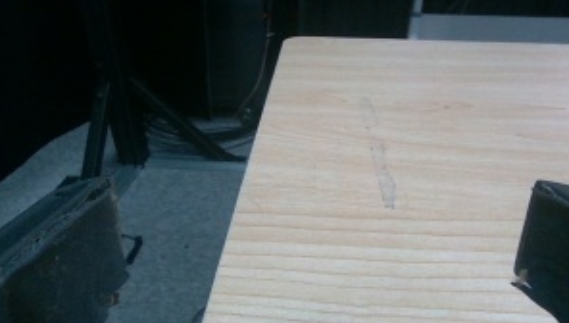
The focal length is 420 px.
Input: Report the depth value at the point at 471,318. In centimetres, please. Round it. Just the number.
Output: 16
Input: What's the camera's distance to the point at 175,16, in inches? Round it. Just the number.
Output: 47
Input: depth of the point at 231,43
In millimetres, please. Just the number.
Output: 1247
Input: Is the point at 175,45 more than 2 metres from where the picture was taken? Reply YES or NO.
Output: NO
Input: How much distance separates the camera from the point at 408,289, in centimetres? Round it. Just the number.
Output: 17
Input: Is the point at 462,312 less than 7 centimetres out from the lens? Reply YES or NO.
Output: NO
